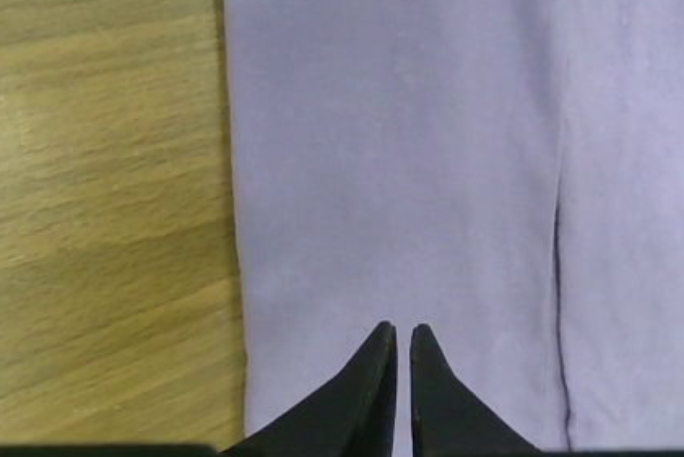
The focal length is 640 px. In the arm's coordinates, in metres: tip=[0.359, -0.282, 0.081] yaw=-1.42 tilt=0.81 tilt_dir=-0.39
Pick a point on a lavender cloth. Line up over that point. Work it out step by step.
Lavender cloth: at (506, 65)
Going straight down, the gripper lands at: (318, 281)
Gap right in the picture ~ 0.068 m
Gap up in the picture ~ 0.069 m
Picture right, in the arm's axes = (cos(yaw), sin(yaw)) = (cos(-1.42), sin(-1.42)) = (0.150, -0.989)
Picture up, in the arm's axes = (-sin(yaw), cos(yaw)) = (0.989, 0.150)
Move = gap right * picture right + gap up * picture up = 0.068 * (0.150, -0.989) + 0.069 * (0.989, 0.150) = (0.078, -0.057) m
Target = tip + move = (0.359, -0.282) + (0.078, -0.057) = (0.437, -0.339) m
Length of the move = sqrt(0.078**2 + (-0.057)**2) = 0.097 m
Already lined up (within 0.02 m)? 0.097 >= 0.02, so no
